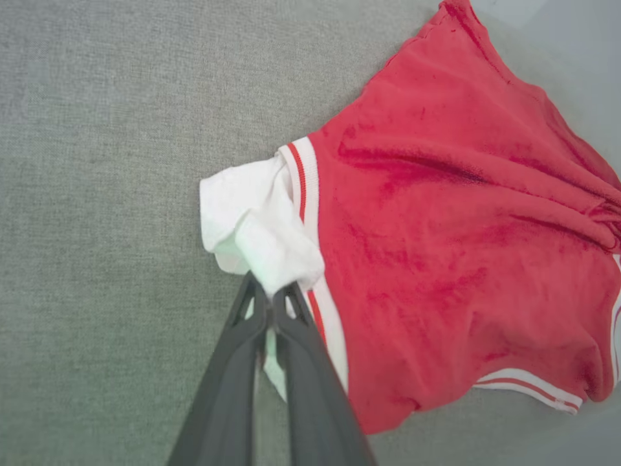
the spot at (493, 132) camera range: 0.26 m.
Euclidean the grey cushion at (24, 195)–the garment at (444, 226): 0.23 m.
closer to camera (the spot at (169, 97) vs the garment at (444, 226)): The spot at (169, 97).
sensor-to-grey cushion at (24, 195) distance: 0.12 m.
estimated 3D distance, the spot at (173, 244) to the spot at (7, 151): 0.08 m.
